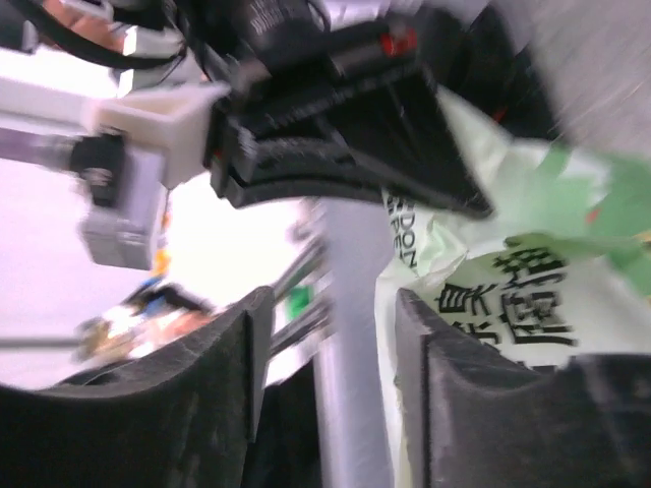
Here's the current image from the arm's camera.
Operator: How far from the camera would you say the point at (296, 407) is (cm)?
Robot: approximately 95.3 cm
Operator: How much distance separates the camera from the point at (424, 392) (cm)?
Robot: approximately 9.0 cm
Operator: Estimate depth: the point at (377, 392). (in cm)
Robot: approximately 61.6 cm
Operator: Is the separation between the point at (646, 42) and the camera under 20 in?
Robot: yes
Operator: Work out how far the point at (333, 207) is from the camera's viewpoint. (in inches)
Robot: approximately 32.3 in
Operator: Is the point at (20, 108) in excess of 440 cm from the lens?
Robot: no
